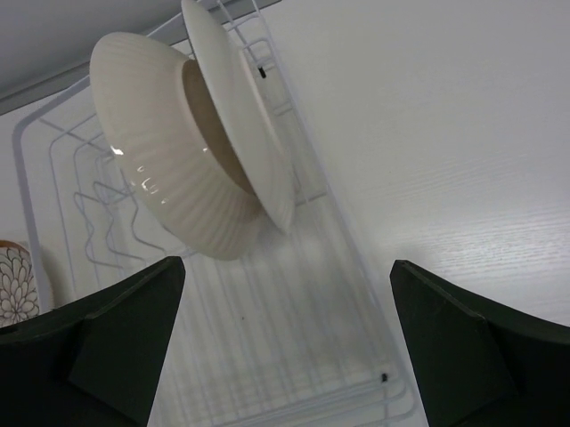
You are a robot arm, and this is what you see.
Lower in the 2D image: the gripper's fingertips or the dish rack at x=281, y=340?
the dish rack at x=281, y=340
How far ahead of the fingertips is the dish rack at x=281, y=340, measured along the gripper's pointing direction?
6.2 centimeters
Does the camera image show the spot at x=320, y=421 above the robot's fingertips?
no
